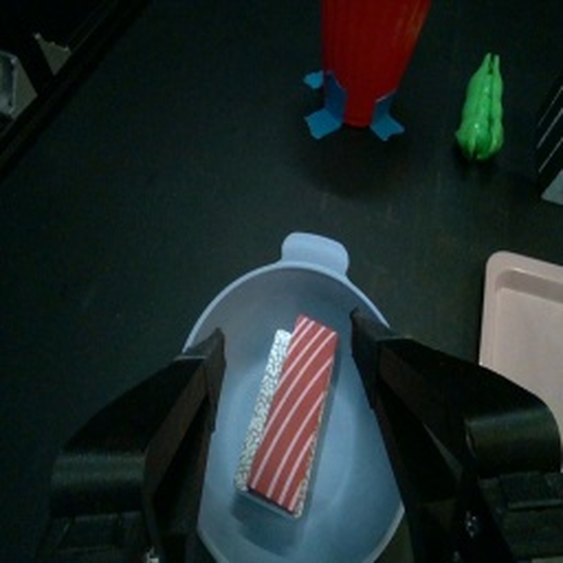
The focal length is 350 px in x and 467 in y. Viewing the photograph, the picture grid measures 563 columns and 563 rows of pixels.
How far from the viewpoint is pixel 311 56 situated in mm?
381

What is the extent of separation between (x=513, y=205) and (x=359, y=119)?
149 millimetres

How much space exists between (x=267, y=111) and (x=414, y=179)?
0.498ft

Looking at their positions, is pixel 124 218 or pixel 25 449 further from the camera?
pixel 124 218

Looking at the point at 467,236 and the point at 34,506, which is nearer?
the point at 34,506

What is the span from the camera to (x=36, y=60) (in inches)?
13.05

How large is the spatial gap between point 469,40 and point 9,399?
51.2 cm

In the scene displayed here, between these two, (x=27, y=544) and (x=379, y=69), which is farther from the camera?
(x=379, y=69)

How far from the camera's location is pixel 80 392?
23.9 centimetres

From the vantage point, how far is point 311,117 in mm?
342

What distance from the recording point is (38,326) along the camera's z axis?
0.846 feet

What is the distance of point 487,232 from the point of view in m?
0.291

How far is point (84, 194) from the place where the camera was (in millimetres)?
306

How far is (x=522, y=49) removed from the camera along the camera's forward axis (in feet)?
1.276

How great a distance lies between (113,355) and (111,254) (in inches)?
2.70

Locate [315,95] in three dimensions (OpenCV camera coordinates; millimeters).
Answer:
(34, -146, 356)

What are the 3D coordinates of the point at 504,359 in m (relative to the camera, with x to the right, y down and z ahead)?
(0.153, 0.039, 0.235)

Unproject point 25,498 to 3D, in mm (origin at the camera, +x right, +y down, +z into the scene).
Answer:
(-161, 101, 214)

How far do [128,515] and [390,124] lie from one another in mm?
338

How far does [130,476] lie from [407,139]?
13.10 inches

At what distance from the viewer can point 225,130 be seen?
33.6cm
